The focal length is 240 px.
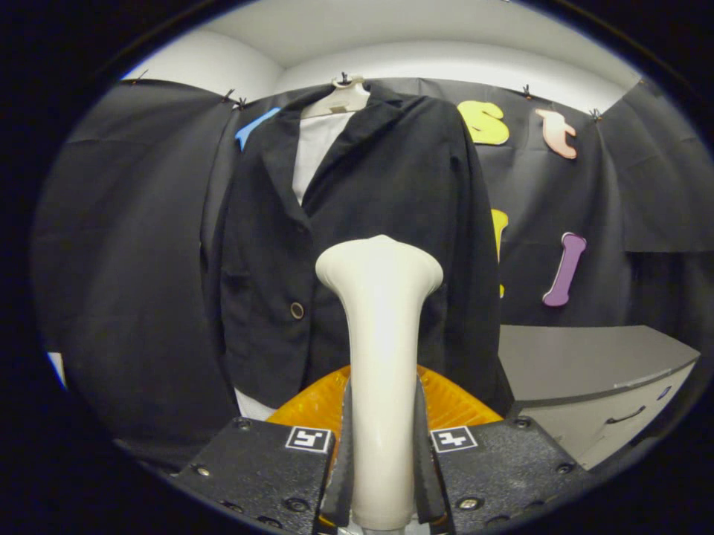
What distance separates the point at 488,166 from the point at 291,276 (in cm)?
74.0

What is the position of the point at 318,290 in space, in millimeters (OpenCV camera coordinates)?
(-47, 32, 289)

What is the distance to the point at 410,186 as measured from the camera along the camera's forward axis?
0.916 ft

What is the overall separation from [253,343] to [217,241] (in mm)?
209

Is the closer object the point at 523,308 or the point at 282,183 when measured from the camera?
the point at 282,183

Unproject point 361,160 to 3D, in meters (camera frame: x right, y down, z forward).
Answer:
(0.002, -0.168, 0.297)

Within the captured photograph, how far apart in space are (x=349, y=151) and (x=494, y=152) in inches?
25.46

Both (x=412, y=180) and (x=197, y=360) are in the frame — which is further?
(x=197, y=360)

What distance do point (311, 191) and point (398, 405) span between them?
302 millimetres

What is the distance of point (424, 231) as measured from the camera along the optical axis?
0.900 feet

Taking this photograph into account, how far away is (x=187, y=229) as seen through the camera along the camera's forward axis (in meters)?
0.769

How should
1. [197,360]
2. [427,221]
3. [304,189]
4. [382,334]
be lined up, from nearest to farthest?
[382,334], [427,221], [304,189], [197,360]

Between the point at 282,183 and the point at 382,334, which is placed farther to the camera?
the point at 282,183

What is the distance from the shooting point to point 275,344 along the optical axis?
11.55 inches

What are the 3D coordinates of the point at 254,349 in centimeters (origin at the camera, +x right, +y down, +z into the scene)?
(-15.3, 13.5, 30.8)

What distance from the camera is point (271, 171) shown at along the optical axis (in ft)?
1.018

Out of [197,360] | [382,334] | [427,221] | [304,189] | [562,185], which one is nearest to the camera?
[382,334]

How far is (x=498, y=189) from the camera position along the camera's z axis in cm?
64.4

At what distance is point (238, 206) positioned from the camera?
1.128 feet

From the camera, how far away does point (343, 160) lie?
11.70 inches

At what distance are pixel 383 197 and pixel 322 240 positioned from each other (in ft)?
0.321

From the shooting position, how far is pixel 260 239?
0.321 m

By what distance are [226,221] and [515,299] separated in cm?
83.5
